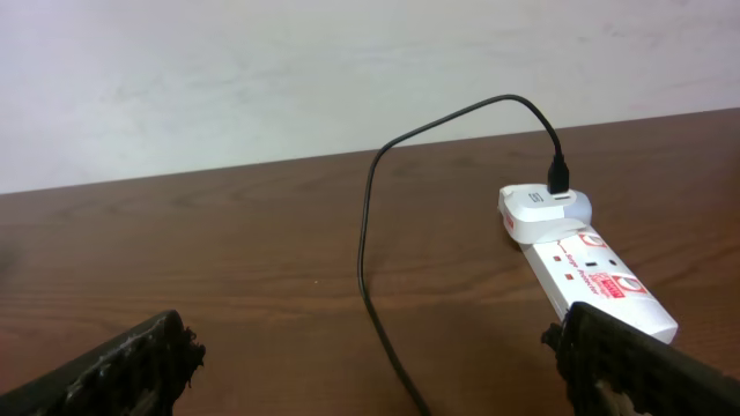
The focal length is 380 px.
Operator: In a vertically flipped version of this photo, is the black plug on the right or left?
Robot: right
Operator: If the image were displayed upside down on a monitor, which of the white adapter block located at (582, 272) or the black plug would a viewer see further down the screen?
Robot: the black plug
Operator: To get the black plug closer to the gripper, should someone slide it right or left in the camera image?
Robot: left
